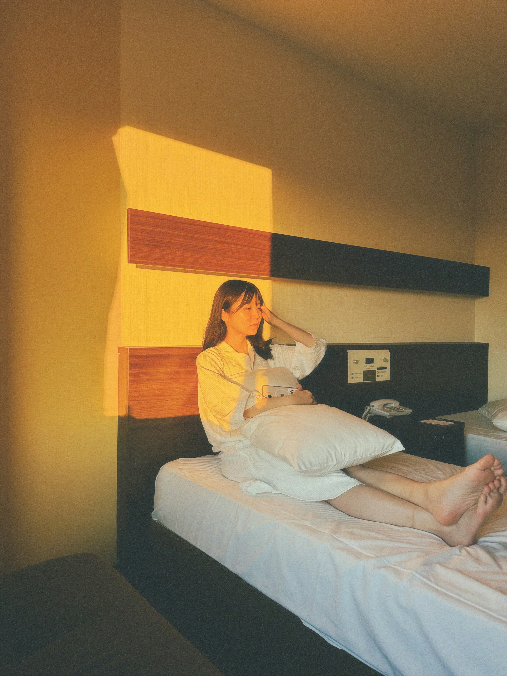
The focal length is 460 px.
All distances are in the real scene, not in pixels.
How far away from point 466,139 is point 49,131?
9.59 feet

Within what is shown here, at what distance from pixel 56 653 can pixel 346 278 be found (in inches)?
84.1

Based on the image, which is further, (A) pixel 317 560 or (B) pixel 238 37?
(B) pixel 238 37

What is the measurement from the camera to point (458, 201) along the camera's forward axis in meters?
3.36

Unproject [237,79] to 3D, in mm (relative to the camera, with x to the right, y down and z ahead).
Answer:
(-79, -1245, 2238)

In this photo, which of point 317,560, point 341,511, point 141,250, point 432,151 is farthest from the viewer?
point 432,151

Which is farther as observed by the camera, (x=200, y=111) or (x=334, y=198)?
(x=334, y=198)

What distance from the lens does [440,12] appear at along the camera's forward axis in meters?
2.15

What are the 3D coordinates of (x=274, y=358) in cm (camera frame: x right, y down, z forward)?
(10, 10, 218)

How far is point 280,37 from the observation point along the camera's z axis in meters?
2.39

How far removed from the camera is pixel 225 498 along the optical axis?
1524 mm

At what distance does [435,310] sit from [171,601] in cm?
245

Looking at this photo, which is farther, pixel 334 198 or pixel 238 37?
pixel 334 198

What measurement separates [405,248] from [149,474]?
6.97 feet

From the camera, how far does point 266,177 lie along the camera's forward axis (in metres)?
2.35

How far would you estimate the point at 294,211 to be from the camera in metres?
2.47

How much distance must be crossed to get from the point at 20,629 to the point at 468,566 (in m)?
0.99

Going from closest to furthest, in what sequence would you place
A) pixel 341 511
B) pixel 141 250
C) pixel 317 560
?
pixel 317 560
pixel 341 511
pixel 141 250

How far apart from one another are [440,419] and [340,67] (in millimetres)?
2072

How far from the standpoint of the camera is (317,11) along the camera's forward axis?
217 centimetres

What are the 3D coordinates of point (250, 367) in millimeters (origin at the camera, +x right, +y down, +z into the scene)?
(-12, 131, 2061)

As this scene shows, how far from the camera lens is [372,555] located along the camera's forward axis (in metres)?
1.12

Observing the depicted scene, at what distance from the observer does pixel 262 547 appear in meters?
1.33
